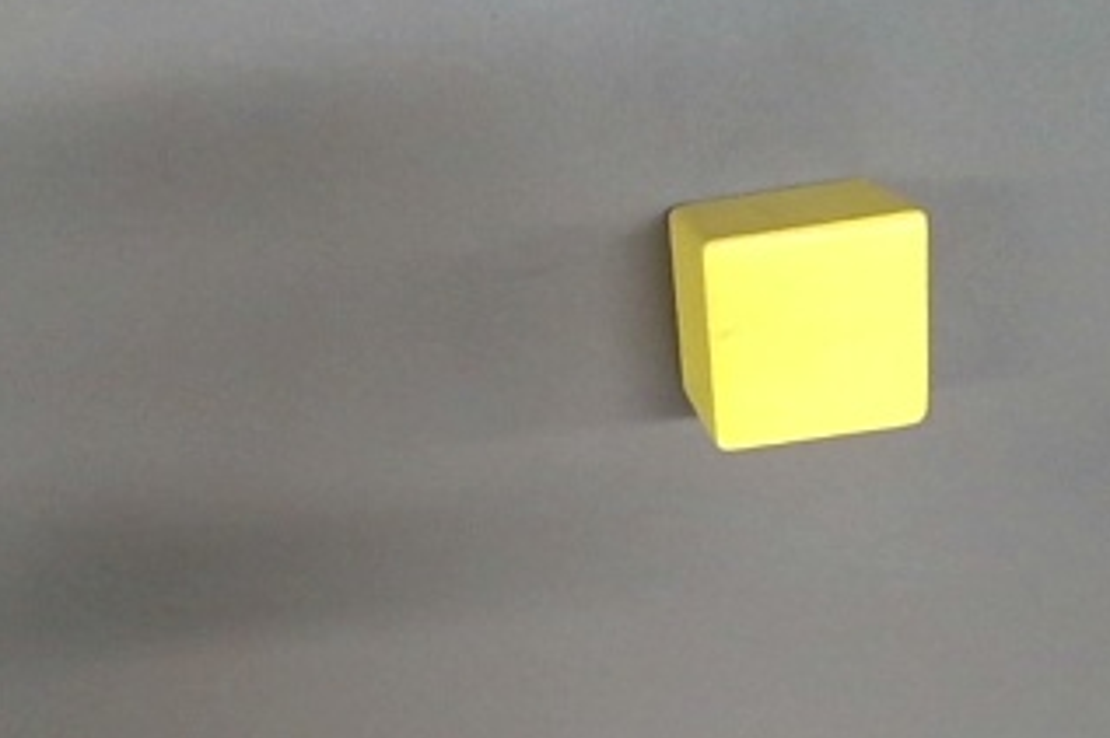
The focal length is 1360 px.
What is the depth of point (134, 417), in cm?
36.6
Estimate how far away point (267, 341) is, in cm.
35.7
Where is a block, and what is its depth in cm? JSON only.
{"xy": [800, 316], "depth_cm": 30.6}
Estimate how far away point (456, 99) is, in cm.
33.1
